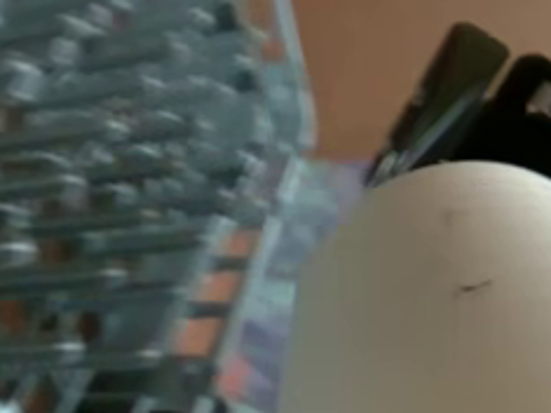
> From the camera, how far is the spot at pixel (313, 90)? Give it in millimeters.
About 909 millimetres.
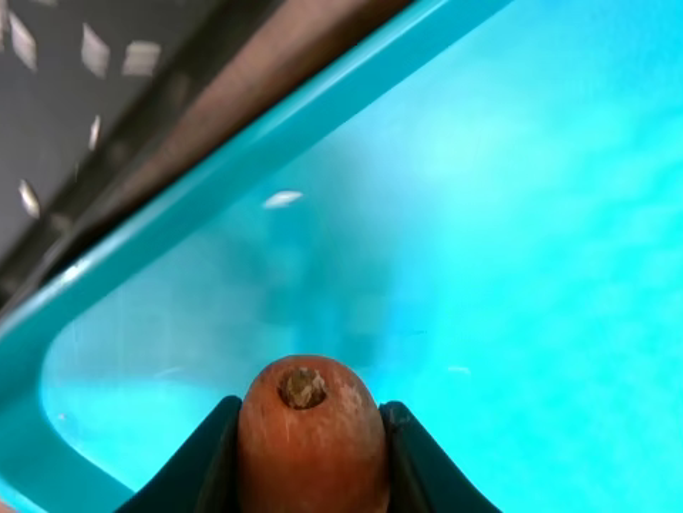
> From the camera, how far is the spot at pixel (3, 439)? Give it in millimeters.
About 121 millimetres.
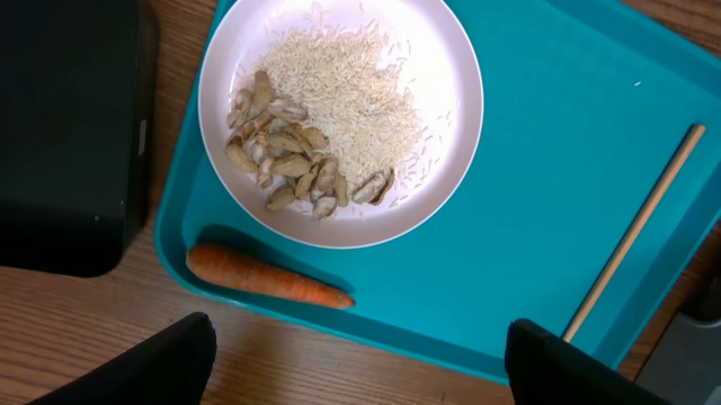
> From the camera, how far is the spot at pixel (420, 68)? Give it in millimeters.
About 251 millimetres.
